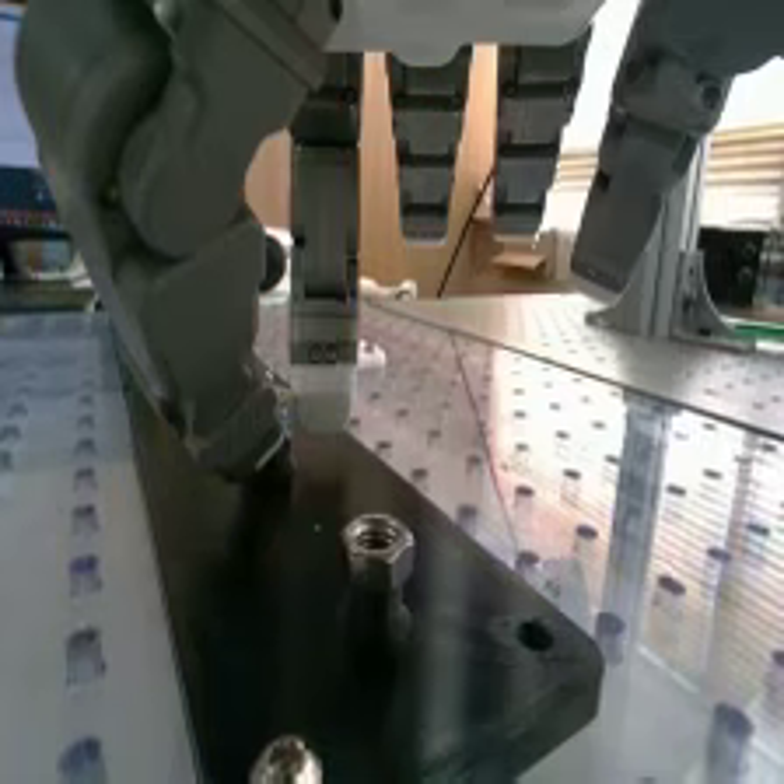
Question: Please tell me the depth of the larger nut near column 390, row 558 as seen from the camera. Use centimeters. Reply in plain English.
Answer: The range from the camera to the larger nut near column 390, row 558 is 8.4 centimeters.

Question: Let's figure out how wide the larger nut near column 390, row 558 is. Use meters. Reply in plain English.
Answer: Measured across, the larger nut near column 390, row 558 comes to 0.011 meters.

